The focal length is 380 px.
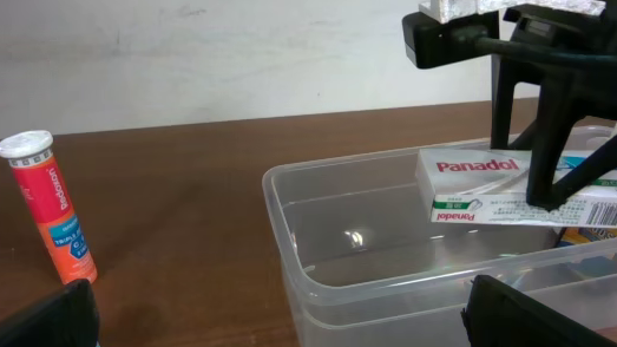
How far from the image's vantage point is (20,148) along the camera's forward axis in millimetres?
244

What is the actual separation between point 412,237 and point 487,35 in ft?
0.708

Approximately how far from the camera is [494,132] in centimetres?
26.9

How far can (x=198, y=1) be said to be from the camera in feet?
1.741

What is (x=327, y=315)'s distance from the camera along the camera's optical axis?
206 millimetres

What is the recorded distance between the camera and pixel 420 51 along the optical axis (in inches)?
7.71

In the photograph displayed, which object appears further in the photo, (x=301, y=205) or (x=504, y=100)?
(x=301, y=205)

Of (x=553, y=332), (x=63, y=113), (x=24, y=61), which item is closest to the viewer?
(x=553, y=332)

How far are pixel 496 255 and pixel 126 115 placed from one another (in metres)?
0.542

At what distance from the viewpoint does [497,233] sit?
38.2cm

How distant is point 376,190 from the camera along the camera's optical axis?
32.8cm

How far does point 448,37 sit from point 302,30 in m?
0.421

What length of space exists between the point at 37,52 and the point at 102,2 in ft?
0.403

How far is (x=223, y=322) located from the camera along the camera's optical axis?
293 millimetres

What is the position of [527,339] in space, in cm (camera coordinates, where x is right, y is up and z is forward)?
(4.2, -3.1, 7.5)

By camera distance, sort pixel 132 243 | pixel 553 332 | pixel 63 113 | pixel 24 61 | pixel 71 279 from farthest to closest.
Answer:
pixel 63 113 > pixel 24 61 > pixel 132 243 > pixel 71 279 > pixel 553 332

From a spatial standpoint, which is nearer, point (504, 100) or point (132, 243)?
point (504, 100)

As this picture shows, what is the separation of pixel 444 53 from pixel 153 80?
494 millimetres

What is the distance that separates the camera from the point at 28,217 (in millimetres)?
403

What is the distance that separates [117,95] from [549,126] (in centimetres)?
56.8

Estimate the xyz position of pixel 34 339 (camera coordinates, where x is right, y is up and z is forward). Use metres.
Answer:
(-0.052, -0.032, 0.070)

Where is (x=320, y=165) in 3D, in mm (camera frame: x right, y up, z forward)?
(9, 6, 300)

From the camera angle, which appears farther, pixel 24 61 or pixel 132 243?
pixel 24 61
